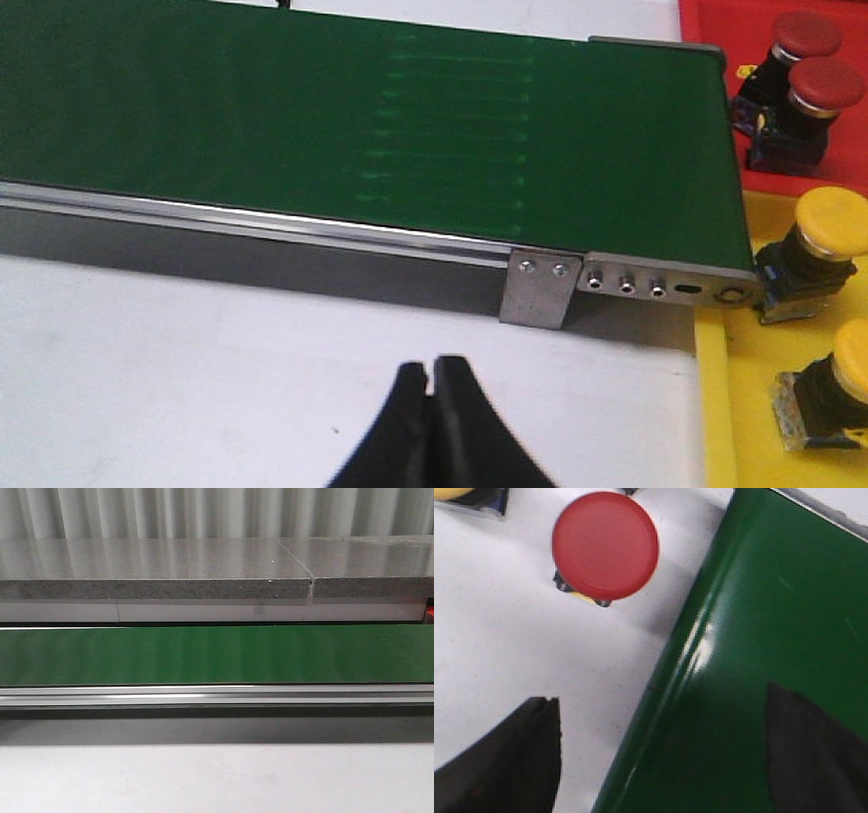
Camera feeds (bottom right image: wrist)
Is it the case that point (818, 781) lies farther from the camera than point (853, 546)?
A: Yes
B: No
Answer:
B
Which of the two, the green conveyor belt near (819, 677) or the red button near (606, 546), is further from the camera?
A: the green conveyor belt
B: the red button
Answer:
A
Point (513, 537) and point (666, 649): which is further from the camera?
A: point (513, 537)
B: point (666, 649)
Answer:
A
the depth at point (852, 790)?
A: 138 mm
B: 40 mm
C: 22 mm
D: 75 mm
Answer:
D
